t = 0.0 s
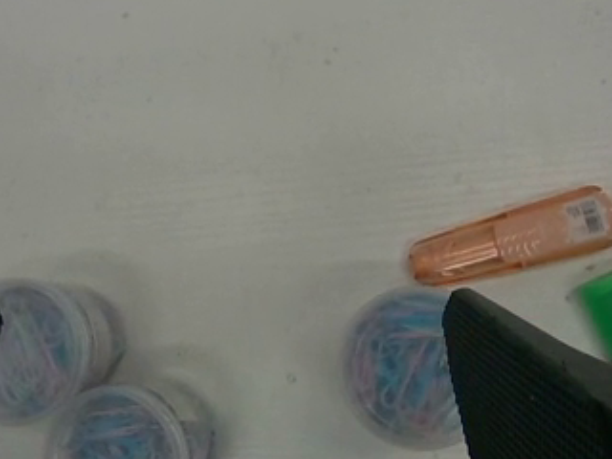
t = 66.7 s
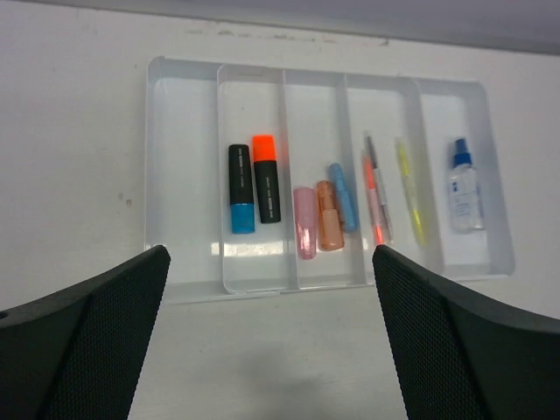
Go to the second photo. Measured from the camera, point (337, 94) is forty-five centimetres away.
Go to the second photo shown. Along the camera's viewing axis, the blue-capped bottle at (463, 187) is forty-five centimetres out.
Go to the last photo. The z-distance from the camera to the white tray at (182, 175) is thirty-nine centimetres.
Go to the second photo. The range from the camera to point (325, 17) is forty-eight centimetres.
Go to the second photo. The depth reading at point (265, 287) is thirty-nine centimetres.
